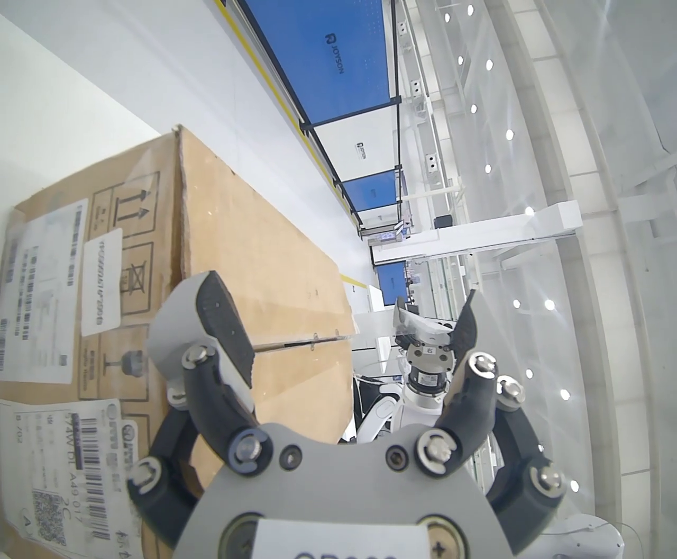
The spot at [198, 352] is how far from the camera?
0.08 metres

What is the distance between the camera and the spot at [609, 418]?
4.01 metres

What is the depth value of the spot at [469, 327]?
0.10 metres

